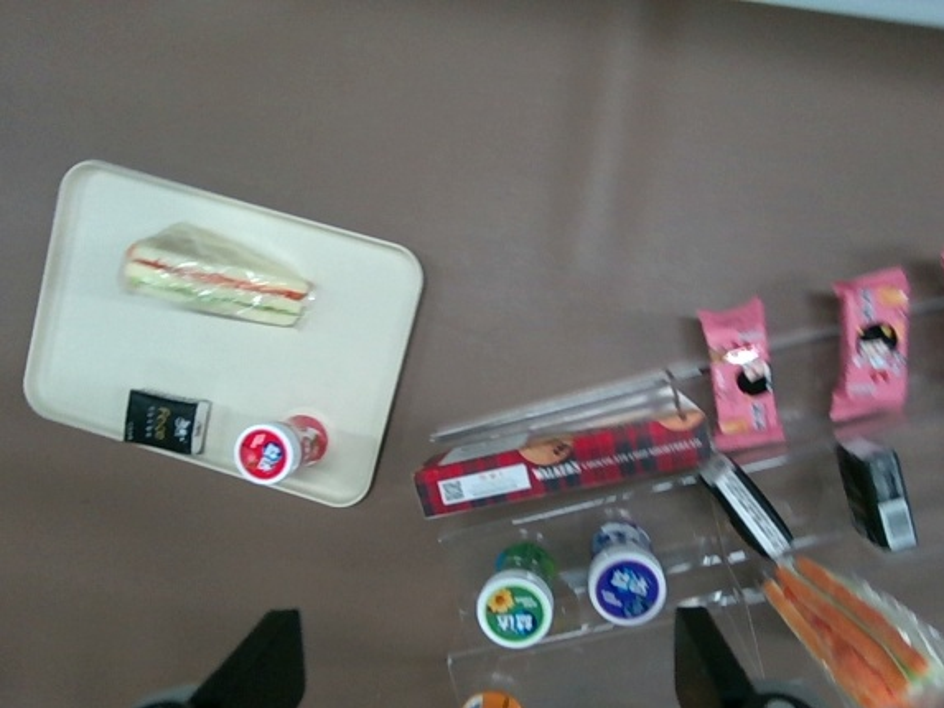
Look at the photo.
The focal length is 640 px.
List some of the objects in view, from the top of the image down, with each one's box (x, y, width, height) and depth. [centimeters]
1. white tray: [25, 161, 398, 346]; 64.9 cm
2. wrapped sandwich: [122, 222, 189, 104]; 62.5 cm
3. pink snack packet: [829, 267, 80, 155]; 51.8 cm
4. pink snack packet: [699, 298, 85, 153]; 53.0 cm
5. small black box: [124, 390, 85, 64]; 62.2 cm
6. red plaid cookie box: [414, 410, 296, 107]; 51.0 cm
7. white bottle red cap: [234, 423, 69, 63]; 55.9 cm
8. small black box: [837, 438, 81, 114]; 45.4 cm

